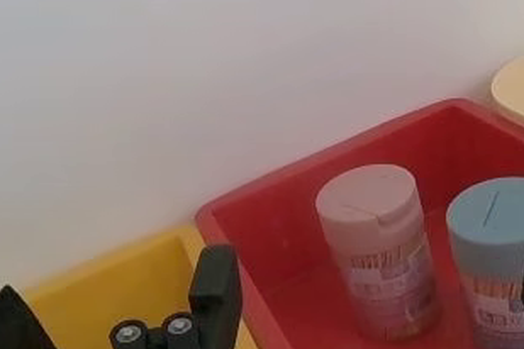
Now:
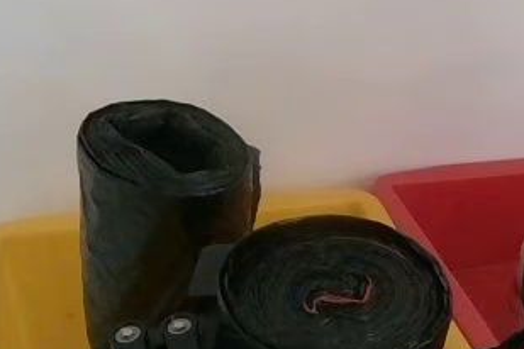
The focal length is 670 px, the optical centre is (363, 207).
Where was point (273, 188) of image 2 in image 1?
[104, 251]
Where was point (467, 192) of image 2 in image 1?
[281, 193]
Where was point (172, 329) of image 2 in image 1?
on the gripper
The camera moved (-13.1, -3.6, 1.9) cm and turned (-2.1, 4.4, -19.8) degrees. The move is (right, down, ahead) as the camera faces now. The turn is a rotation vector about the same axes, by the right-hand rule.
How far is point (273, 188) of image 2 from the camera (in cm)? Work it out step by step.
In image 1: (104, 251)
Lens distortion: small
Corrected for the turn = (104, 251) rotated by (2.1, -4.4, 19.8) degrees = (48, 126)
Disparity in x = 48 - 273 = -225 px
Pixels from centre = 48 - 363 = -315 px
Depth = (focal length * move right - pixels from centre * move ahead) / disparity = (670 * (-13.1) - (-315) * 1.9) / (-225) = (-8777 - (-598.5)) / (-225) = -8178.5 / (-225) = 36.3 cm
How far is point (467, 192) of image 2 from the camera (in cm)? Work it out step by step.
In image 1: (281, 193)
Lens distortion: small
Corrected for the turn = (281, 193) rotated by (2.1, -4.4, 19.8) degrees = (243, 132)
Disparity in x = 243 - 467 = -224 px
Pixels from centre = 243 - 363 = -120 px
Depth = (focal length * move right - pixels from centre * move ahead) / disparity = (670 * (-13.1) - (-120) * 1.9) / (-224) = (-8777 - (-228)) / (-224) = -8549 / (-224) = 38.2 cm
